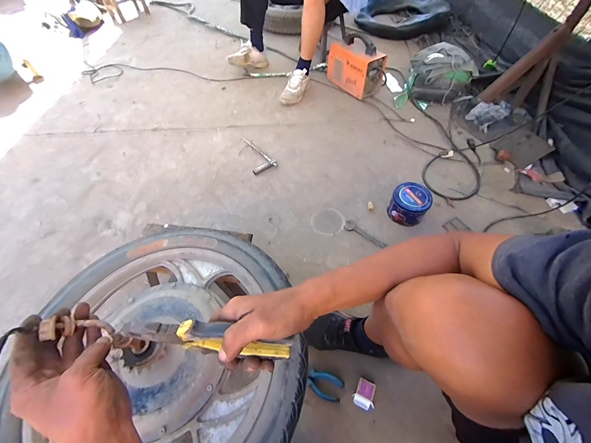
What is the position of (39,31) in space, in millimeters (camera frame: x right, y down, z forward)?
(-1670, -1237, 1645)

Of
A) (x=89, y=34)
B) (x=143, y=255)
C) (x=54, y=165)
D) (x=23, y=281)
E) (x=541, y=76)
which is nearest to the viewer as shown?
(x=143, y=255)

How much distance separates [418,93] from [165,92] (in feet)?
4.04

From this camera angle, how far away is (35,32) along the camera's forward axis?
1644 mm

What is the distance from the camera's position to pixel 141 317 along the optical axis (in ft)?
1.30

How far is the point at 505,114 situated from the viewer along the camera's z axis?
99.1 cm

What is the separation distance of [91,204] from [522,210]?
1.49 metres

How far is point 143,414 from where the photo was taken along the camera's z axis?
1.057 ft

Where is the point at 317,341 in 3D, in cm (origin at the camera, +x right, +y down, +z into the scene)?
(5.4, 29.2, 61.4)

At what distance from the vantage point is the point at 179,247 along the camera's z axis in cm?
48.4

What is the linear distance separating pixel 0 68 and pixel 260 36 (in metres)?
1.25

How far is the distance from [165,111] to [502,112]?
1461mm

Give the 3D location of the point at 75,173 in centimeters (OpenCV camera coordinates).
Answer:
(-87.4, -19.2, 100.1)

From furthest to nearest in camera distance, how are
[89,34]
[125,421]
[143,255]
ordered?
[89,34], [143,255], [125,421]

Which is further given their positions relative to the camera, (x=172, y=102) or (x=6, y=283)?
(x=172, y=102)

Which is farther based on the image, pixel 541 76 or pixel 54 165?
pixel 54 165

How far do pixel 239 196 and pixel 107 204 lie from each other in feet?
1.57

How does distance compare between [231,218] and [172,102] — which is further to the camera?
[172,102]

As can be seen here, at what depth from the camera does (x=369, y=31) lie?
60.33 inches

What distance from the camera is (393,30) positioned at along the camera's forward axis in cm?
148.8

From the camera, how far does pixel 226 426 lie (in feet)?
1.12

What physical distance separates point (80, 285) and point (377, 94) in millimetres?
1324

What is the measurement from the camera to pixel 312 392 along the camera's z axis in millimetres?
590
